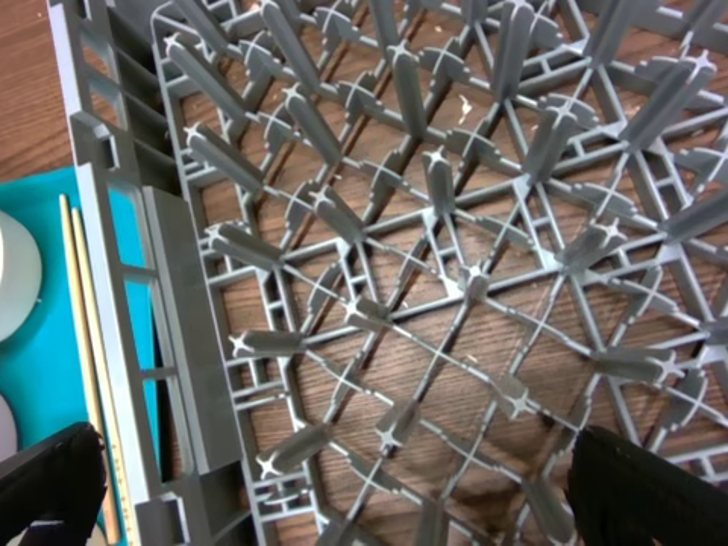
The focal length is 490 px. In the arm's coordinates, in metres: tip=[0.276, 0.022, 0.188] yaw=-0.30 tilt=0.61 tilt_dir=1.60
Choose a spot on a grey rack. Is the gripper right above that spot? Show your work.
Grey rack: at (143, 52)
Where the gripper would land: (411, 380)
Offset right in the picture ≈ -0.178 m
Offset up in the picture ≈ 0.216 m
Picture right, in the arm's axes = (cos(yaw), sin(yaw)) = (cos(-0.30), sin(-0.30)) = (0.955, -0.296)
Picture up, in the arm's axes = (-sin(yaw), cos(yaw)) = (0.296, 0.955)
Move = offset right × picture right + offset up × picture up = -0.178 × (0.955, -0.296) + 0.216 × (0.296, 0.955) = (-0.106, 0.259) m
Goal = tip + move = (0.276, 0.022) + (-0.106, 0.259) = (0.170, 0.281) m
Distance to move = √((-0.106)² + 0.259²) = 0.280 m
Lined up (within 0.02 m)? 0.280 ≥ 0.02, so no
